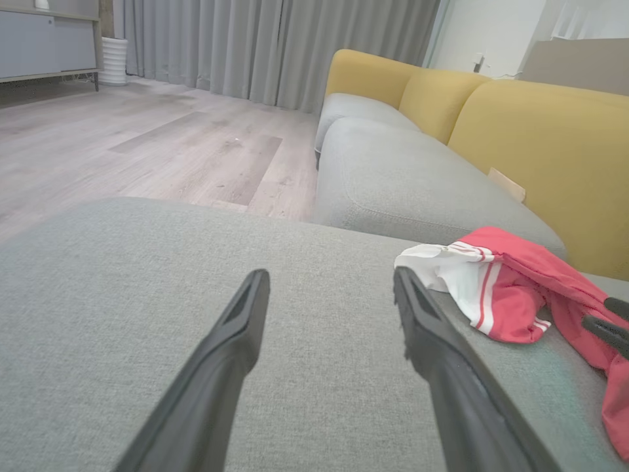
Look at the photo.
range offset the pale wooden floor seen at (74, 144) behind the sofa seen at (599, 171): 32.0 inches
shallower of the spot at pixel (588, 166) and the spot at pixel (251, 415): the spot at pixel (251, 415)
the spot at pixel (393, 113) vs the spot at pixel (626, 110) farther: the spot at pixel (393, 113)
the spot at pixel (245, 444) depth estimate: 7.2 inches
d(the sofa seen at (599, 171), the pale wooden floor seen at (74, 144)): 77.9 inches
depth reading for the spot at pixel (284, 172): 68.3 inches
